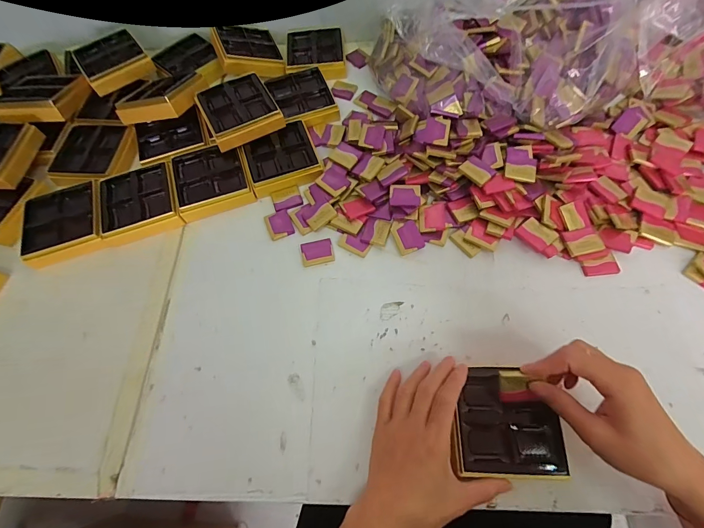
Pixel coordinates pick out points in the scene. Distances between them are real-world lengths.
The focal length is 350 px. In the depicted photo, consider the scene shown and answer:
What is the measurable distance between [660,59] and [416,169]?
0.402 meters

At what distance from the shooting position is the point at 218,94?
50.2 cm

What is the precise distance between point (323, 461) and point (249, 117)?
1.442 ft

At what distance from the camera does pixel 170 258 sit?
0.459 m

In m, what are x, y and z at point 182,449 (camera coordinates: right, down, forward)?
(-0.173, 0.190, 0.357)

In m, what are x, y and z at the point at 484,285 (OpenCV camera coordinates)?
(0.160, 0.025, 0.418)

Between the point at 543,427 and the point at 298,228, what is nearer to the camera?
the point at 543,427

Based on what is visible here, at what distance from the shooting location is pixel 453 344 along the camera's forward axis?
389 mm

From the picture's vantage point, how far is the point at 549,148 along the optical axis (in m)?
0.453

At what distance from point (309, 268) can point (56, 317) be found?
14.62 inches

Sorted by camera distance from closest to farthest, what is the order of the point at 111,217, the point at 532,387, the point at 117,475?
the point at 532,387
the point at 117,475
the point at 111,217

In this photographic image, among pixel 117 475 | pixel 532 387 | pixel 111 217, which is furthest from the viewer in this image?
pixel 111 217

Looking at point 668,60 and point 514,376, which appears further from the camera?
point 668,60

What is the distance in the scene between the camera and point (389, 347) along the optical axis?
39.1 centimetres

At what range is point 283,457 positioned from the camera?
35.1 cm

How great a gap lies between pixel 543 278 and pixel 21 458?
0.624 meters

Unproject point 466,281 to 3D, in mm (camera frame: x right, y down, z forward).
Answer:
(139, 21, 421)

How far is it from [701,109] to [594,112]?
150 millimetres

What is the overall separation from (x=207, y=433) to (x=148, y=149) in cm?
40.2

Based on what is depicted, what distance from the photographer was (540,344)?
1.249 ft

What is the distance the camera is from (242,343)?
1.314 ft

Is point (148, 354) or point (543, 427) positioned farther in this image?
point (148, 354)

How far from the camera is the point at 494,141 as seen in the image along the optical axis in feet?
1.532
